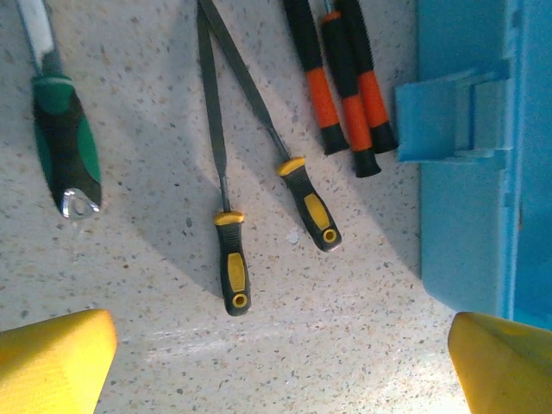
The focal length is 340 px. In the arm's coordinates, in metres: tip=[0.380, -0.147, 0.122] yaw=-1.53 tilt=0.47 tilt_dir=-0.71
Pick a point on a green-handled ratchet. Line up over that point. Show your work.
Green-handled ratchet: pixel (67, 153)
Where the gripper would land: (223, 245)
Error right in the image ≈ -0.071 m
Error up in the image ≈ 0.050 m
Image right, in the arm's axes = (cos(yaw), sin(yaw)) = (cos(-1.53), sin(-1.53)) = (0.041, -0.999)
Image up, in the arm's axes = (-sin(yaw), cos(yaw)) = (0.999, 0.041)
Move = error right × image right + error up × image up = -0.071 × (0.041, -0.999) + 0.050 × (0.999, 0.041) = (0.047, 0.073) m
New position = tip + move = (0.380, -0.147) + (0.047, 0.073) = (0.427, -0.074) m
Length of the move = √(0.047² + 0.073²) = 0.087 m
Lined up to begin with (within 0.02 m)? 0.087 ≥ 0.02, so no
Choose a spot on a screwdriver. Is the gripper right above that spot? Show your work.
Screwdriver: pixel (338, 49)
Where the gripper would land: (223, 245)
Error right in the image ≈ 0.065 m
Error up in the image ≈ 0.108 m
Image right, in the arm's axes = (cos(yaw), sin(yaw)) = (cos(-1.53), sin(-1.53)) = (0.041, -0.999)
Image up, in the arm's axes = (-sin(yaw), cos(yaw)) = (0.999, 0.041)
Move = error right × image right + error up × image up = 0.065 × (0.041, -0.999) + 0.108 × (0.999, 0.041) = (0.111, -0.061) m
New position = tip + move = (0.380, -0.147) + (0.111, -0.061) = (0.491, -0.208) m
Length of the move = √(0.111² + (-0.061)²) = 0.127 m
Lined up (within 0.02 m)? 0.127 ≥ 0.02, so no
